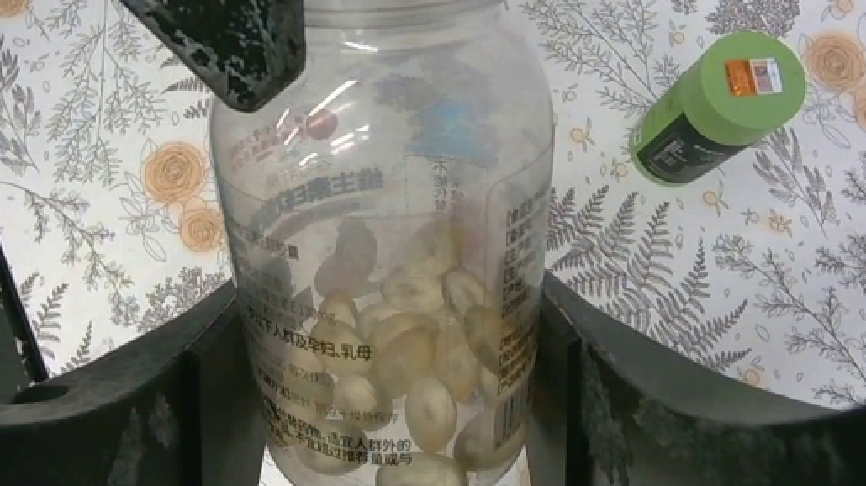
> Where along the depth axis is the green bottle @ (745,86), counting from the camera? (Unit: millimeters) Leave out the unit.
305
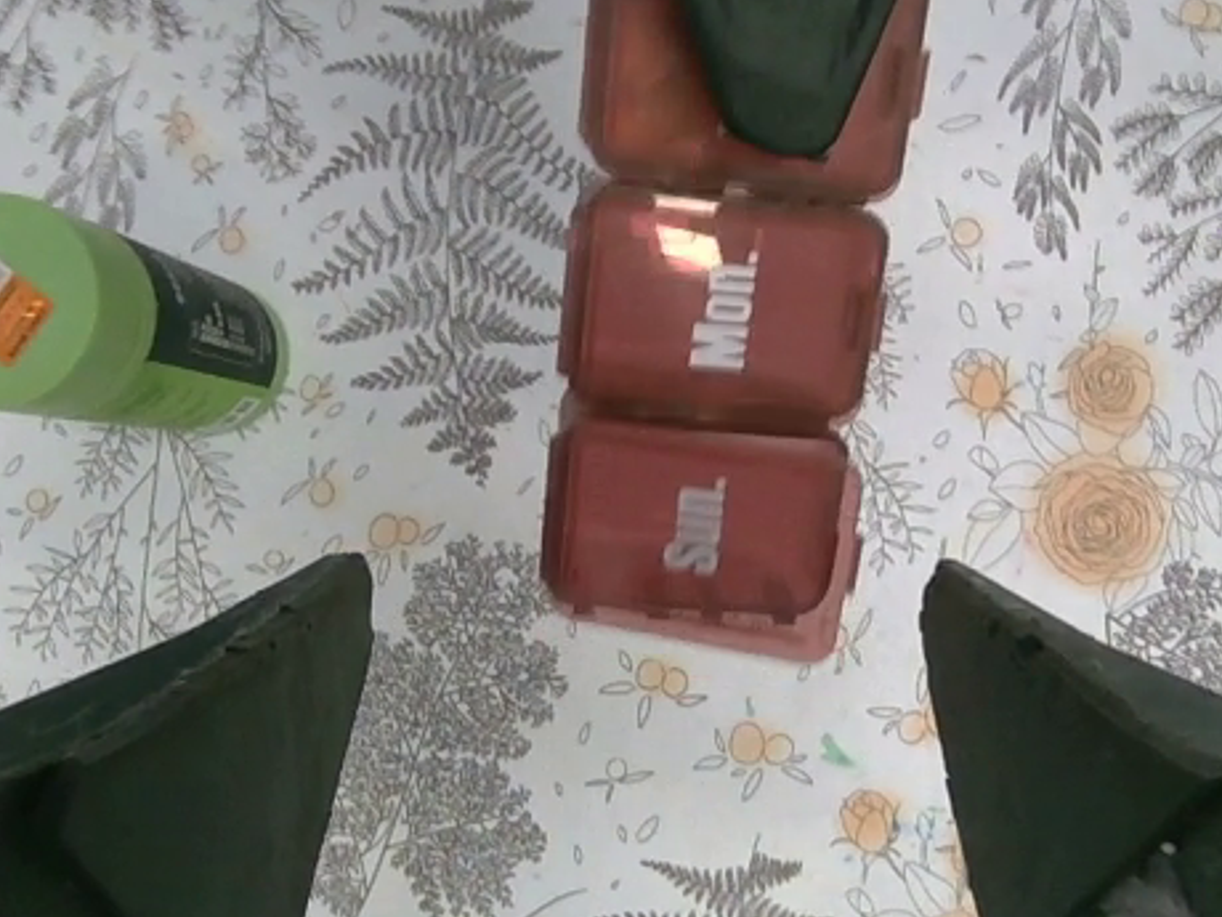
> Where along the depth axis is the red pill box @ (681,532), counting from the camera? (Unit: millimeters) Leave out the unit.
130
